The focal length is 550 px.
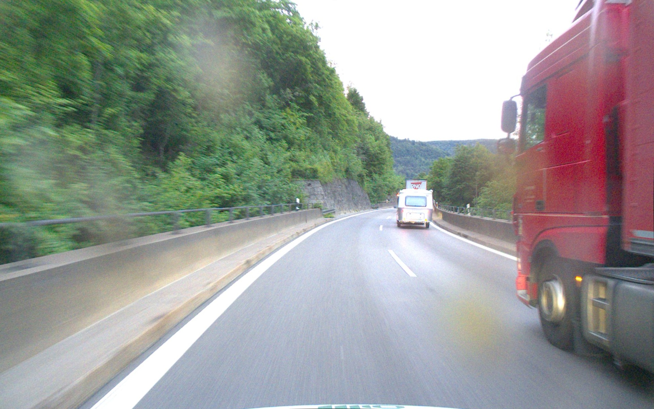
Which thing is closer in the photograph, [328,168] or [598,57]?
[598,57]

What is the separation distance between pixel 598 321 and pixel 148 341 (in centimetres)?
436

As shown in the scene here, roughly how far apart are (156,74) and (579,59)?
3164 cm

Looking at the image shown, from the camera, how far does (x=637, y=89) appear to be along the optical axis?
4570 millimetres

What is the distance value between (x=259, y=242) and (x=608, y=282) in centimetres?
1362

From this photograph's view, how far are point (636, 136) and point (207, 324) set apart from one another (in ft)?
16.3

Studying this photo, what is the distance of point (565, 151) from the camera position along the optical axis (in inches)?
233

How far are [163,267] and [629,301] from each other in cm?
631

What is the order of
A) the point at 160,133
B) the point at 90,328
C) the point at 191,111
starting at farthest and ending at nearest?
the point at 191,111 > the point at 160,133 > the point at 90,328

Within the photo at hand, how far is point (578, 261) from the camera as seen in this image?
234 inches

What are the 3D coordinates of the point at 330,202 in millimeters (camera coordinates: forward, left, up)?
(49382, 121, -132)

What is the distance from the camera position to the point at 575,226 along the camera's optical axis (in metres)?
5.63

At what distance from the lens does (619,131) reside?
483 cm

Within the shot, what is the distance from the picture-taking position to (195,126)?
35098 millimetres

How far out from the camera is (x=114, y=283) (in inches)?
255

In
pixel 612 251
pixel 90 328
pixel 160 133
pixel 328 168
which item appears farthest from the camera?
pixel 328 168

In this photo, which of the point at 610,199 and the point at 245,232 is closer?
the point at 610,199

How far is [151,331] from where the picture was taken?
568 cm

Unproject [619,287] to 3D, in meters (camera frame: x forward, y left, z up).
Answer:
(4.81, -2.51, -0.72)

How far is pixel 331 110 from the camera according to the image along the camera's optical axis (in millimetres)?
57861

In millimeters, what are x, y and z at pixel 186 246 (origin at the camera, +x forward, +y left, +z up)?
(9705, 2577, -760)

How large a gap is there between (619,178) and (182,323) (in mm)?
4976

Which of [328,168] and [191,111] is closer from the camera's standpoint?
[191,111]
